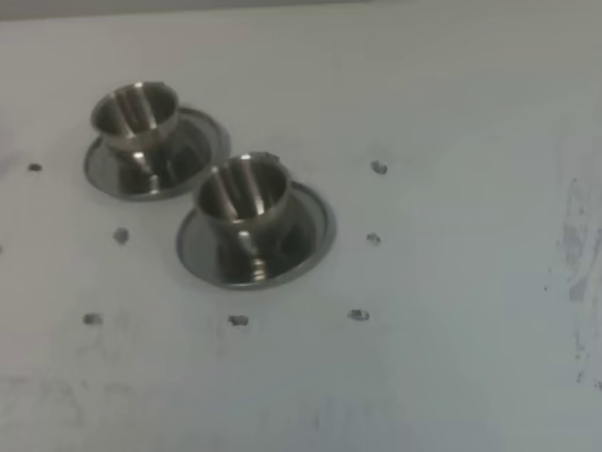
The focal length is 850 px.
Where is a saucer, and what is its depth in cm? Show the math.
Pixel: (165, 174)
Edges: (91, 183), (226, 134)
Size in the image = sqrt((226 - 91)^2 + (183 - 134)^2) = 144 px
Actual size ≈ 9.7 cm
Distance from the camera = focal length * actual size / size in the image = 850 * 9.7 / 144 = 57.3 cm
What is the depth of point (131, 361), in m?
0.483
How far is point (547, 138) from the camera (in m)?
0.574
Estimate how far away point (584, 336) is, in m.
0.461
